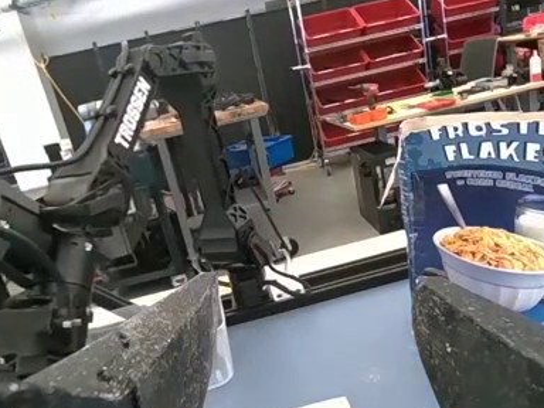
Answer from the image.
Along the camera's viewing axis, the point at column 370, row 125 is 115.2 inches out.
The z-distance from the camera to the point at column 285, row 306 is 27.7 inches.
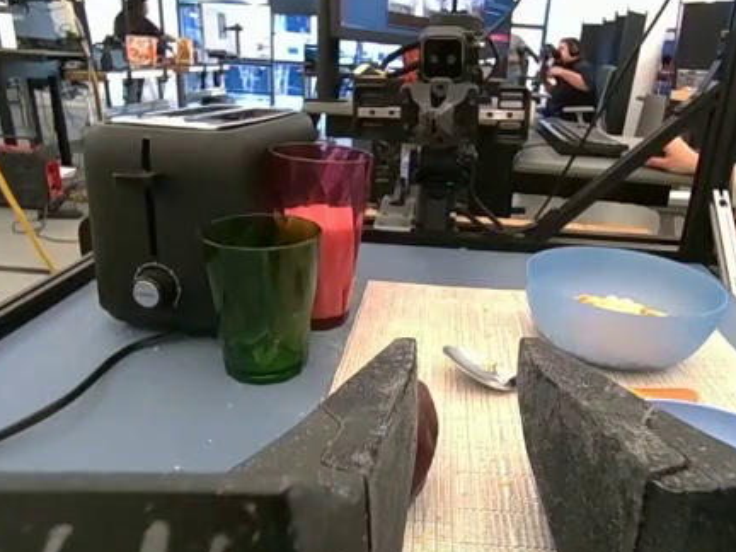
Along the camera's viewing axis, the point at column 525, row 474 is 13.0 inches out.
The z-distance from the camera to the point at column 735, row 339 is 19.5 inches.
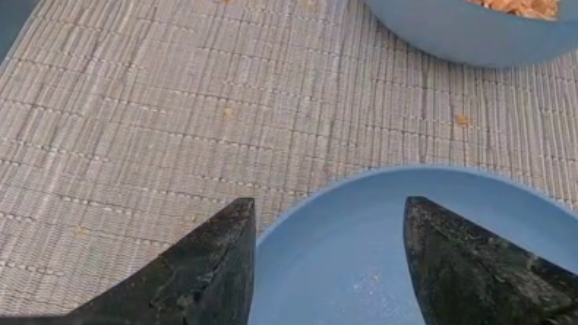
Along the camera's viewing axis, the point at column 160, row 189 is 8.6 inches out.
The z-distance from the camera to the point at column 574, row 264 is 8.1 inches.
